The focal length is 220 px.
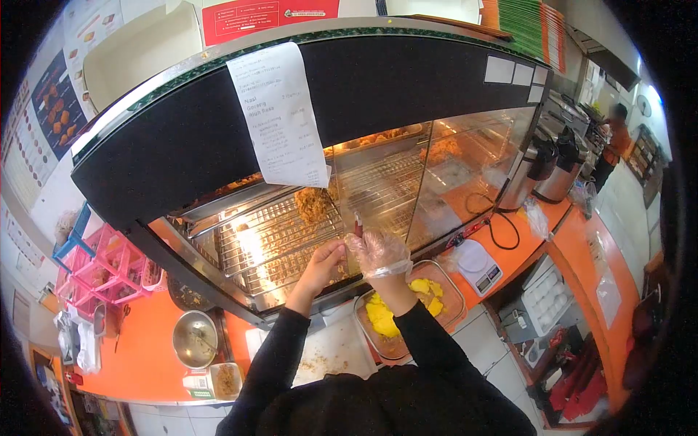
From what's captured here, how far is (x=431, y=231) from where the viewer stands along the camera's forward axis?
2.055ft

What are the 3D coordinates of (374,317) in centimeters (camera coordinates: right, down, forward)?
(11.1, 28.0, 57.3)

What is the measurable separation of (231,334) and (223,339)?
3.5cm

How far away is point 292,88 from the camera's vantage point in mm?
147

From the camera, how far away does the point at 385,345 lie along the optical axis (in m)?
0.54

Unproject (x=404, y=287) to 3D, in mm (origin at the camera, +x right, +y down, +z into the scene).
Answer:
(115, 117, 347)

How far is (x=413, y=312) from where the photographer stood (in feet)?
1.19

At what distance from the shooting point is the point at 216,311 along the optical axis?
2.154 ft

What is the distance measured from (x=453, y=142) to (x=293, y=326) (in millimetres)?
616

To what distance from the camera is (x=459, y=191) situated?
720mm

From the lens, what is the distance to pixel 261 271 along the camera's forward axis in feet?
1.94

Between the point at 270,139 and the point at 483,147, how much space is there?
74.1 cm

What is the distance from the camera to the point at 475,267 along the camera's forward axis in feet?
2.07

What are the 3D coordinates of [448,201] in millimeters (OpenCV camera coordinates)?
(408, -55, 733)

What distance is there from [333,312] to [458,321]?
0.39 m

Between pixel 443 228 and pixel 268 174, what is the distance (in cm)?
60.1

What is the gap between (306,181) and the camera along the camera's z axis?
198 millimetres
